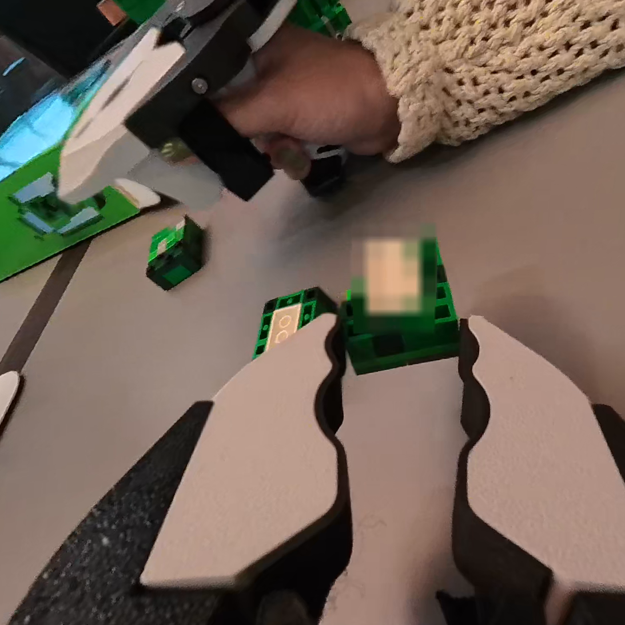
What depth would a depth sensor at the camera report for the surface at (22, 356)? Measure in centimetres.
around 43.3cm
Work out how much farther the surface at (318, 262) lies from the camera than the surface at (219, 533) does. Measure in centimetres.
around 19.3cm
Tell me how far into the scene the surface at (367, 360) sits, measured from the camera. Measure in centimetres.
around 13.0cm
Please verify whether the lens is less than 40cm from the surface at (228, 37).
yep
Depth comparison between the surface at (281, 349) and the surface at (223, 8): which is farther?
the surface at (223, 8)
Give the 3D distance separating the surface at (281, 349) and the surface at (219, 533). Measure in centimetres.
around 5.0cm
